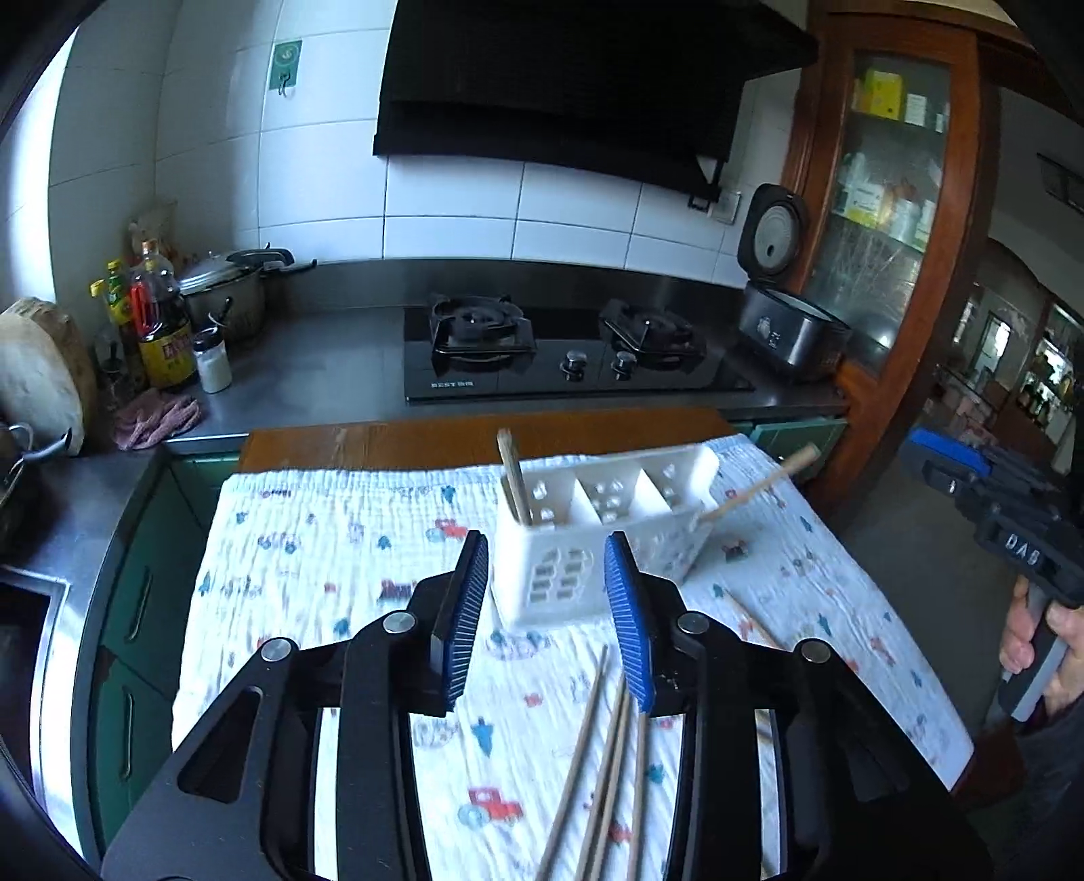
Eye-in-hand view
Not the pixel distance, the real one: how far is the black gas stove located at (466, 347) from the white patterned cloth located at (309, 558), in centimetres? Somewhere around 52.0 centimeters.
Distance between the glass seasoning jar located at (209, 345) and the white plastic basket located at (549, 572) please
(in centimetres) 68.0 centimeters
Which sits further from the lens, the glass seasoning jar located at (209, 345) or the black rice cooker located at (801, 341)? Probably the black rice cooker.
